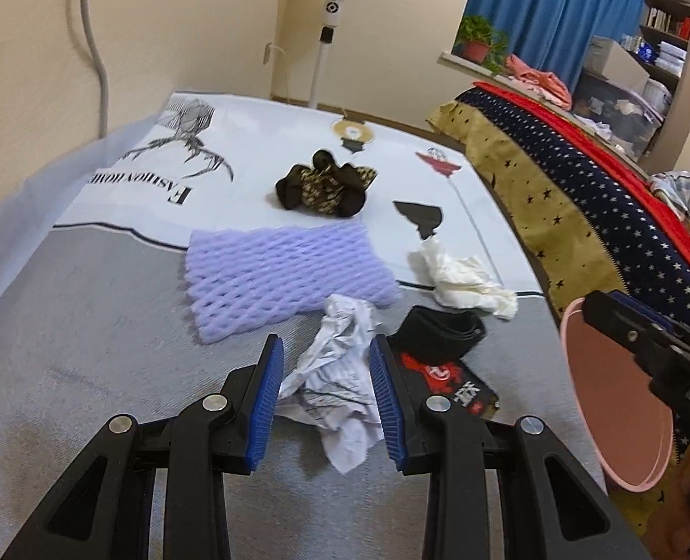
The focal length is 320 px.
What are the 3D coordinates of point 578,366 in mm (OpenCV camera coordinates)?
(341, 130, 363)

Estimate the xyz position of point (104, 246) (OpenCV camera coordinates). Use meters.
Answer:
(-0.186, -0.024, 0.196)

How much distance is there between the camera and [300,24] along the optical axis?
107.1 centimetres

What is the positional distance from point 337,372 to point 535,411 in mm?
152

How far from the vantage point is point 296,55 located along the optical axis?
1.18 m

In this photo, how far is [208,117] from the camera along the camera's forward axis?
1.249ft

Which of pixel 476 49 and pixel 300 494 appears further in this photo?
pixel 476 49

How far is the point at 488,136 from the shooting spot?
2.478ft

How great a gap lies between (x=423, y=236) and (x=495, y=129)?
654 mm

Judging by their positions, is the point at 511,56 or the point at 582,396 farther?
the point at 511,56

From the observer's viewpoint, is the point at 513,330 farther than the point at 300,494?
Yes

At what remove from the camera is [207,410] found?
72 millimetres

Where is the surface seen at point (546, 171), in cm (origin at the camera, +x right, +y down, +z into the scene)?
(42.6, -21.9, 54.4)

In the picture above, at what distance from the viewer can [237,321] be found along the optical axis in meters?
0.18

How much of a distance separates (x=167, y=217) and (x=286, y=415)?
0.631 feet

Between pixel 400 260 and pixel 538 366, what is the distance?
0.15 m

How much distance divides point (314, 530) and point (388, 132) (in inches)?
19.19

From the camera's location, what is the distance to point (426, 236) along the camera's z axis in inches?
11.96

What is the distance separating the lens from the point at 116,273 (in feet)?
0.61

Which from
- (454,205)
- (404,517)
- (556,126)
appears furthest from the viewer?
(556,126)

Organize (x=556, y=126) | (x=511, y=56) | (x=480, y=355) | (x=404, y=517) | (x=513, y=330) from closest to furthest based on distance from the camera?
(x=404, y=517) → (x=480, y=355) → (x=513, y=330) → (x=556, y=126) → (x=511, y=56)

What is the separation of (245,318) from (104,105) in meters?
0.29

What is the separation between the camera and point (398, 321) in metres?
0.23
